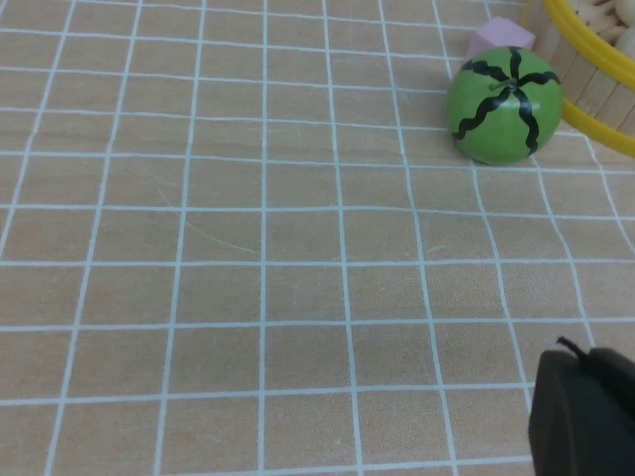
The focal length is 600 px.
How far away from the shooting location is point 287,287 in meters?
0.349

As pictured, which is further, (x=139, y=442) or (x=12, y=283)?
(x=12, y=283)

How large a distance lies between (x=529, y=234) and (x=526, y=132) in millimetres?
66

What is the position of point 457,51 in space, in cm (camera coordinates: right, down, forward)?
(11.4, -15.3, 48.7)

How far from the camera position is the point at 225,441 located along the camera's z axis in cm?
29.7

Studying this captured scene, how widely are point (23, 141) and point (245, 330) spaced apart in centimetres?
19.5

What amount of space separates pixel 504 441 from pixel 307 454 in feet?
0.337

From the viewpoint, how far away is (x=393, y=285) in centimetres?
35.6

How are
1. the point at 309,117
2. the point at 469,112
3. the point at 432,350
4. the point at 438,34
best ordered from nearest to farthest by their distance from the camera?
the point at 432,350
the point at 469,112
the point at 309,117
the point at 438,34

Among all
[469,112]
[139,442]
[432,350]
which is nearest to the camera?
[139,442]

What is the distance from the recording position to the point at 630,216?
1.321ft

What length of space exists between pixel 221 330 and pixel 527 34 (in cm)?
31.6

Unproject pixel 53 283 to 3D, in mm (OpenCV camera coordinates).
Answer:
(-145, 25, 339)

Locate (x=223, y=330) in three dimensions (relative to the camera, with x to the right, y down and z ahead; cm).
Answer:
(-5.2, 5.1, 33.1)

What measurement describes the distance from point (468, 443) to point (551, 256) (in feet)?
0.453

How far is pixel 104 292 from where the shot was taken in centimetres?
33.9

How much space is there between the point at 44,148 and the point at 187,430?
8.22 inches

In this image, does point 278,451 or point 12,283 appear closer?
point 278,451

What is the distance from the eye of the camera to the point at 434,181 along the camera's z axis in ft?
1.325

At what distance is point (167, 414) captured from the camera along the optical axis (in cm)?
30.3

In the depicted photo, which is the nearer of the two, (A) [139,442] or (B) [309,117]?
(A) [139,442]

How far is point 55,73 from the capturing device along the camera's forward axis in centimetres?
43.2

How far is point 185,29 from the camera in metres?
0.471
